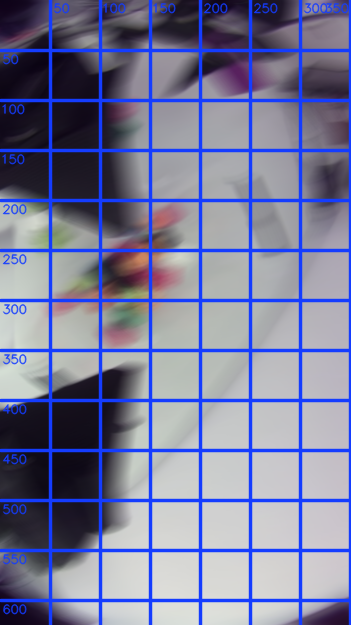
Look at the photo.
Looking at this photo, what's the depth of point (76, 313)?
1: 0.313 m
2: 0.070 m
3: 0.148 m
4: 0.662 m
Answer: 1
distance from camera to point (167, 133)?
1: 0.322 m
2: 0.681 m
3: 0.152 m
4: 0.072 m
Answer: 1
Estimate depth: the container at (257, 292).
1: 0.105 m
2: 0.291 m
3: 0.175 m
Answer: 2
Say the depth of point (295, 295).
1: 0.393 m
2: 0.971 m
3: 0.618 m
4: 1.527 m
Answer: 3
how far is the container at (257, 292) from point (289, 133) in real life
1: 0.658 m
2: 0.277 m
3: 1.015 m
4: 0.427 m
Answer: 1
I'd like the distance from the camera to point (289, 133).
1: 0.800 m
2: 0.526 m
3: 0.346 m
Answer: 2
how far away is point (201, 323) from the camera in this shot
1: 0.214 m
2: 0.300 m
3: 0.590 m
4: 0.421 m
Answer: 2
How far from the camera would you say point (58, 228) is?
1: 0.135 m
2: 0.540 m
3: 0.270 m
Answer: 3
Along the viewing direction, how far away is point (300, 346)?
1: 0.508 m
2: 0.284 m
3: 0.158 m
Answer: 1
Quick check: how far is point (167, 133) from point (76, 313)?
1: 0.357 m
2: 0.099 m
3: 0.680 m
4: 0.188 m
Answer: 1
